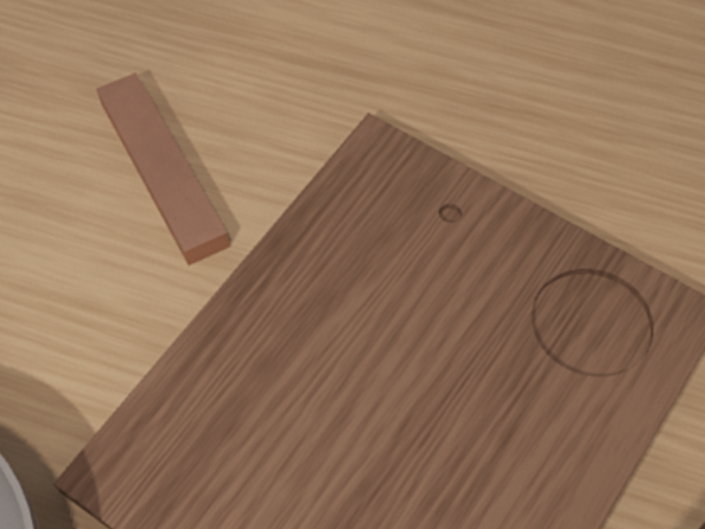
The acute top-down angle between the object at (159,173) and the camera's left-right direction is 61 deg.
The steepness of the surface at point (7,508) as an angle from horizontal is 57 deg.
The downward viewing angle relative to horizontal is 60 deg.
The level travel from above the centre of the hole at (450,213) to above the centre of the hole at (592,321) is 2.8 inches.
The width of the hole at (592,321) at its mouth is 1.8 inches.
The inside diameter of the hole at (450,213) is 0.4 inches.
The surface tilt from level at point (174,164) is 0 deg.
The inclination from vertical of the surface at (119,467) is 90 deg.
